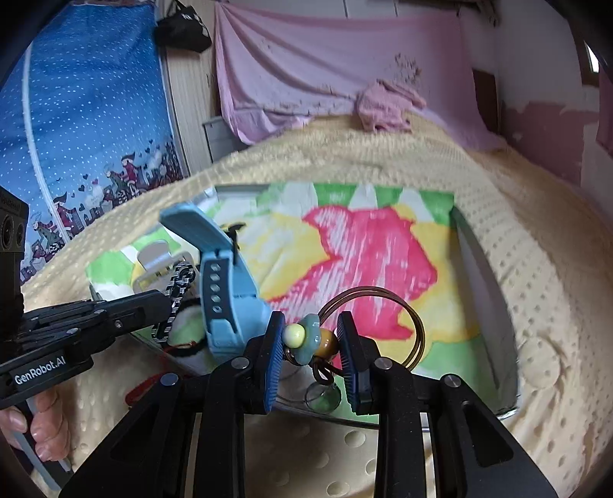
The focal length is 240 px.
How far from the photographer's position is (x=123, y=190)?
0.726 meters

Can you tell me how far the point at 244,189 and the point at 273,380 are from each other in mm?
301

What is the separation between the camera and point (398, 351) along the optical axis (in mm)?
138

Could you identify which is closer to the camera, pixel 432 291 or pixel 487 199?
pixel 432 291

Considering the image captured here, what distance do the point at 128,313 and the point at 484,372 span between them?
8.75 inches

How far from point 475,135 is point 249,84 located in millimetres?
1342

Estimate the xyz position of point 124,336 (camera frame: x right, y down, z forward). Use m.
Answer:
(-0.161, 0.069, 0.151)

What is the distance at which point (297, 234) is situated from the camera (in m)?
0.262

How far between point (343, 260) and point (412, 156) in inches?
17.79

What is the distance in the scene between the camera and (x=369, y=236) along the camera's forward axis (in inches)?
9.63

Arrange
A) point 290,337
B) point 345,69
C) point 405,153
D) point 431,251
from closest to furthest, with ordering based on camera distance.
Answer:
1. point 290,337
2. point 431,251
3. point 405,153
4. point 345,69

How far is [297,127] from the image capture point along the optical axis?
40.16 inches

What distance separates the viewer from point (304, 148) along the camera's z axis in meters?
0.628

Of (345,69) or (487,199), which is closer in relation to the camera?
(487,199)

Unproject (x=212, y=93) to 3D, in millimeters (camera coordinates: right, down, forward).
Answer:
(-631, -1092, 1181)

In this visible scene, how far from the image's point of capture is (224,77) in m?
1.084

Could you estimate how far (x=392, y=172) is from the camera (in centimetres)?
41.4
